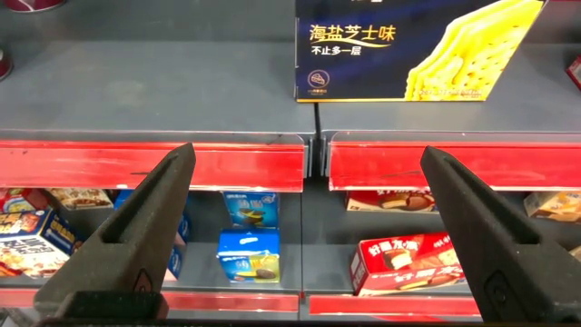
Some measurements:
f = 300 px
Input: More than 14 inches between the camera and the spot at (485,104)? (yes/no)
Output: no
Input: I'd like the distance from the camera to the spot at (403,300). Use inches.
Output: 21 inches.
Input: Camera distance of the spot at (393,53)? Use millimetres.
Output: It's 214 millimetres away.
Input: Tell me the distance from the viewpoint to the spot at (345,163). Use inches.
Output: I'd say 9 inches.
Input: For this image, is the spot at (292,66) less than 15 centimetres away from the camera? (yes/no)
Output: no
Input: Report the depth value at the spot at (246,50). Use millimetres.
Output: Depth: 303 millimetres.
